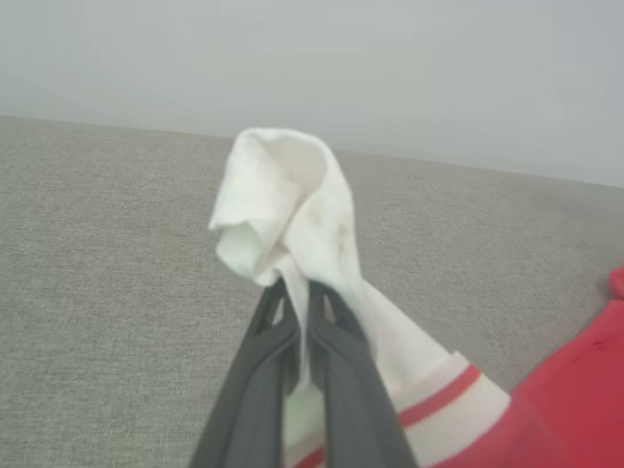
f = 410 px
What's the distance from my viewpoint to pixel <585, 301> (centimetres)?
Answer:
27.9 centimetres
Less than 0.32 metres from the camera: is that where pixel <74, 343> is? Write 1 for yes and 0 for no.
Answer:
1
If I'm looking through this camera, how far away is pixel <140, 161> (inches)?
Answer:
13.4 inches
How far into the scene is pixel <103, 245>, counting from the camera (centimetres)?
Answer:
24.5 centimetres
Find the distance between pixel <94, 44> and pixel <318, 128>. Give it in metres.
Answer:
0.306 metres
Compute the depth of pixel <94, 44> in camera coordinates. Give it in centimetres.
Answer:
50.4 centimetres
